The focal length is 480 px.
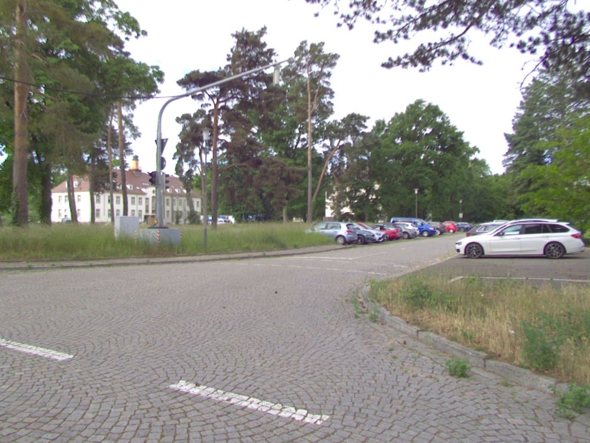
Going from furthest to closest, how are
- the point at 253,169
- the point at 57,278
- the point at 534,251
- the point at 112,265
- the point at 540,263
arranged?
the point at 253,169 → the point at 534,251 → the point at 540,263 → the point at 112,265 → the point at 57,278

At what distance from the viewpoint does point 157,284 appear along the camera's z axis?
11.5 m

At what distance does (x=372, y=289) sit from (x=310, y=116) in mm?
48610

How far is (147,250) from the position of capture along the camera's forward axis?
61.4 ft

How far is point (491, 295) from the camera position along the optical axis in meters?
8.16

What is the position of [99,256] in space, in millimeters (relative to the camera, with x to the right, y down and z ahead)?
(-7512, 1313, 17705)

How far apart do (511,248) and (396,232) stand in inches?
864

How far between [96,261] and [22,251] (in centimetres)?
272

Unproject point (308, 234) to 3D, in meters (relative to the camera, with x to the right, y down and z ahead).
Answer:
(0.70, 0.74, 28.73)

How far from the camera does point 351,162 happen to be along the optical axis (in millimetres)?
79724

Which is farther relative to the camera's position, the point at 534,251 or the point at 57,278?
the point at 534,251

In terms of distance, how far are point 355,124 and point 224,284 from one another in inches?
2743

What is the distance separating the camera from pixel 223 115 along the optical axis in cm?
3427

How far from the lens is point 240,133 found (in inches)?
1299

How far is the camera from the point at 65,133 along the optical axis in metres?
18.3

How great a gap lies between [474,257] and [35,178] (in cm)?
2352

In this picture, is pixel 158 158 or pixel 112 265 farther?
pixel 158 158

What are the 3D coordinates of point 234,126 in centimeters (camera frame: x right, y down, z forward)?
(-436, -658, 3381)

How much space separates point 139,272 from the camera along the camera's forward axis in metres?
14.4

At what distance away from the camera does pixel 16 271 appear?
14.9 m

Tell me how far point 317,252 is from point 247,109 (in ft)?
58.9

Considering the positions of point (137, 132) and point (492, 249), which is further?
point (137, 132)

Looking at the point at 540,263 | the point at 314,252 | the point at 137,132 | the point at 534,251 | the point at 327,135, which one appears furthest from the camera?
the point at 327,135
